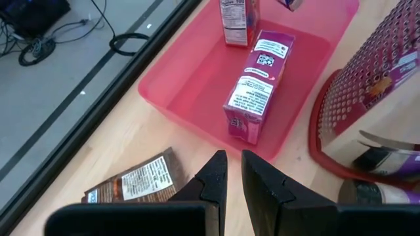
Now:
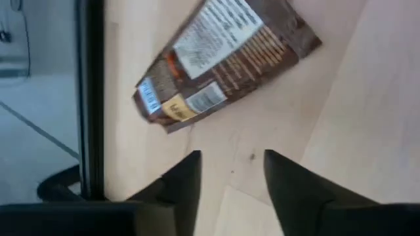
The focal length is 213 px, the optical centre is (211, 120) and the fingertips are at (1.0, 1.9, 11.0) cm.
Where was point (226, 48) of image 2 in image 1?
[150, 189]
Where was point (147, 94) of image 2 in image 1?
[92, 200]
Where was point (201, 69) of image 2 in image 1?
[131, 196]
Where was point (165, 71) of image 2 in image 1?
[109, 189]
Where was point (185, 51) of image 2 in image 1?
[127, 182]
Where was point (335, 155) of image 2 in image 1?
out of view
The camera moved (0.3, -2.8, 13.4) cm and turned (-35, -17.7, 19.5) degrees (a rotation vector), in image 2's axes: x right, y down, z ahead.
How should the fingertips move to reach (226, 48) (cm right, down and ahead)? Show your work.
Same point in image 1: (150, 189)
Lens distortion: small
Corrected for the turn = (150, 189) rotated by (35, 17.7, -19.5) degrees = (222, 61)
Disparity in y = 61 - 48 = 13 px
Pixels from centre = 61 - 120 = -59 px
Depth = (focal length * move down - pixels from centre * move ahead) / disparity = (213 * (-2.8) - (-59) * 13.4) / 13 = (-596.4 - (-790.6)) / 13 = 194.2 / 13 = 14.9 cm
Right of the camera = (x - centre x) * depth / focal length = (226 - 211) * 14.9 / 213 = 1.0 cm
Down from the camera = (y - centre y) * depth / focal length = (48 - 120) * 14.9 / 213 = -5.0 cm
From the fingertips = (right, down, depth) - fingertips = (1.0, -5.0, 14.9) - (1.0, 1.9, 11.0) = (0.0, -6.9, 3.9) cm
Between the fingers? no
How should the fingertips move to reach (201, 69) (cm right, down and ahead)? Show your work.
Same point in image 1: (131, 196)
Lens distortion: small
Corrected for the turn = (131, 196) rotated by (35, 17.7, -19.5) degrees = (208, 72)
Disparity in x = 208 - 201 = 7 px, too small to triangulate
Estimated depth ≈ 15.3 cm
Right of the camera = (x - centre x) * depth / focal length = (201 - 211) * 15.3 / 213 = -0.7 cm
Down from the camera = (y - centre y) * depth / focal length = (69 - 120) * 15.3 / 213 = -3.7 cm
From the fingertips = (right, down, depth) - fingertips = (-0.7, -3.7, 15.3) - (1.0, 1.9, 11.0) = (-1.7, -5.6, 4.3) cm
Between the fingers? no
